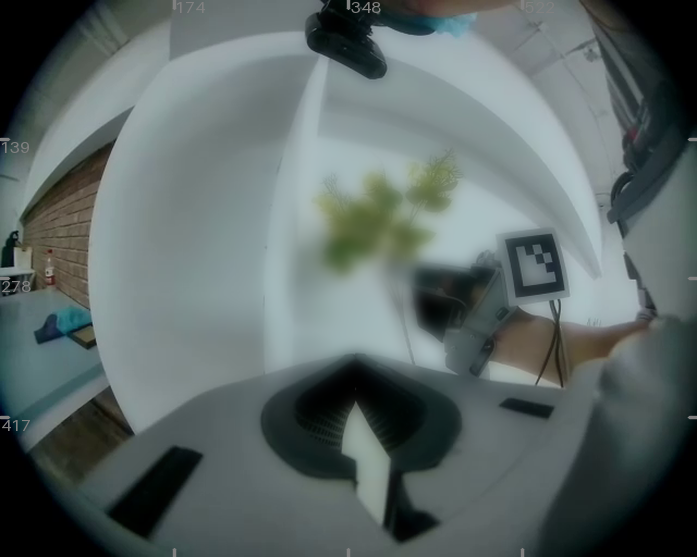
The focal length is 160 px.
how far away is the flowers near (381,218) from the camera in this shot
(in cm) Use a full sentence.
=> Judging by eye, the flowers near (381,218) are 19.8 cm from the camera.
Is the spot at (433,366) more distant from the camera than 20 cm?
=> Yes
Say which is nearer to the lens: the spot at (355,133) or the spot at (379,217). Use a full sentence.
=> Measured from the camera, the closer of the spot at (355,133) and the spot at (379,217) is the spot at (379,217).
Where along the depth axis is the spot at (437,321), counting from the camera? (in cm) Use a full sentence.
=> Measured from the camera, the spot at (437,321) is 17.9 cm away.
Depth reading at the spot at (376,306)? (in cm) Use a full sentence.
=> The image puts the spot at (376,306) at a depth of 33.0 cm.
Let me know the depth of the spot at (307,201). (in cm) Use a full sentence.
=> The spot at (307,201) appears at a camera distance of 30.7 cm.
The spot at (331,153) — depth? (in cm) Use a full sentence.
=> The depth of the spot at (331,153) is 31.4 cm.
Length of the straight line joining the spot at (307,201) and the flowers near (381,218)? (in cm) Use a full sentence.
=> Taking depth into account, the spot at (307,201) and the flowers near (381,218) are 18.2 cm apart.
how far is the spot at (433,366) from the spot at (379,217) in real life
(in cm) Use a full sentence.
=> In the real scene, the spot at (379,217) and the spot at (433,366) are separated by 36.7 cm, point to point.
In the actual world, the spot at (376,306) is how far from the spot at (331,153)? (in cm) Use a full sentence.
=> In the real scene, the spot at (376,306) and the spot at (331,153) are separated by 34.7 cm, point to point.
